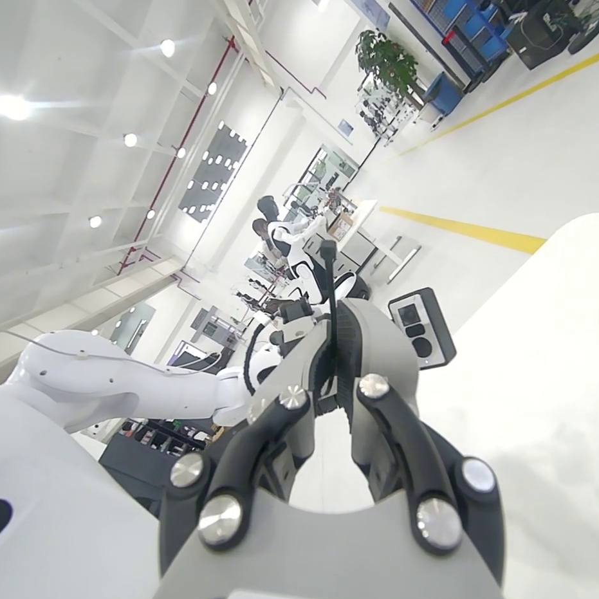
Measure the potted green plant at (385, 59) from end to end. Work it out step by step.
Real span ≈ 108.2 cm
Endpoints: (357, 41), (418, 82)
Span in pixels = √((418 − 357)² + (82 − 41)²) = 73 px
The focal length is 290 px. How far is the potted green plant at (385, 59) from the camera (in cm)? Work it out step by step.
Distance from the camera = focal length × real span ÷ span in pixels = 290 × 108.2 ÷ 73 = 429.8 cm
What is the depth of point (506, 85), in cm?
332.1
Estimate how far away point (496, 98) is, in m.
3.335
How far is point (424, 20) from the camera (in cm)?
386.7
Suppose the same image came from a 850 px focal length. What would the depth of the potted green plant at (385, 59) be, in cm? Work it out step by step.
Distance from the camera = focal length × real span ÷ span in pixels = 850 × 108.2 ÷ 73 = 1259.9 cm
